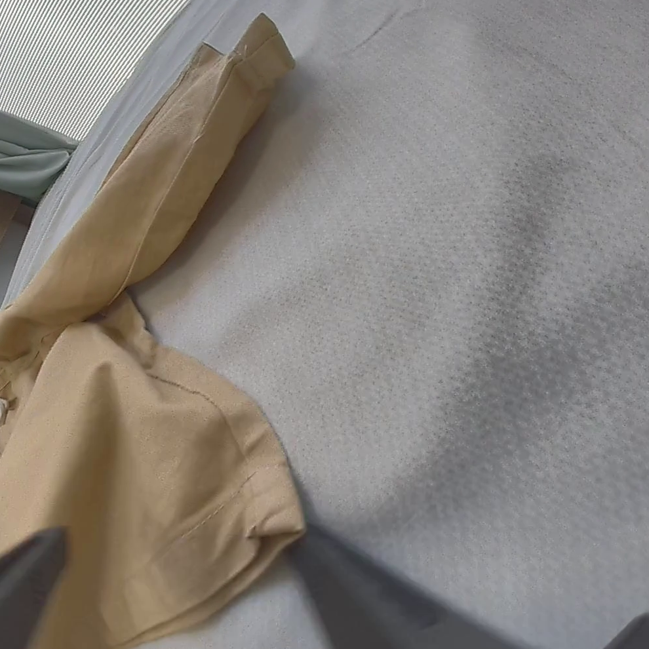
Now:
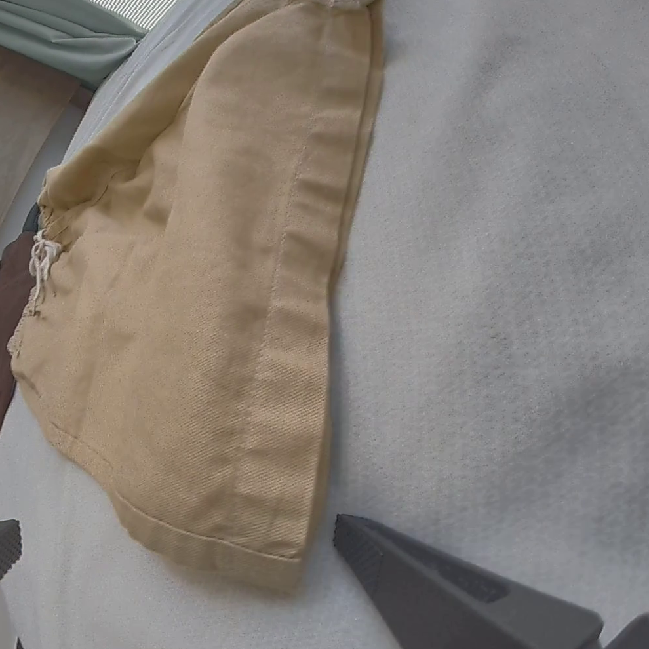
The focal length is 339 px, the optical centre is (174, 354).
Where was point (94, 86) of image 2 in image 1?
[33, 203]
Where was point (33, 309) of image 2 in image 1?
out of view
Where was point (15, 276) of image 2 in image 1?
out of view
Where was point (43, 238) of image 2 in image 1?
out of view
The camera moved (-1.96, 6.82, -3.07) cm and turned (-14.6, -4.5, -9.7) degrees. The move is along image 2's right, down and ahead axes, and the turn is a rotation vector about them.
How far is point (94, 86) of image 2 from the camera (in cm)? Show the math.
In image 1: (33, 203)
Lens distortion: too large to triangulate
Depth by eye ≈ 110.7 cm
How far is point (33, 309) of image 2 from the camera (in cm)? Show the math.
In image 1: out of view, so can't triangulate
Depth by eye ≈ 40.0 cm
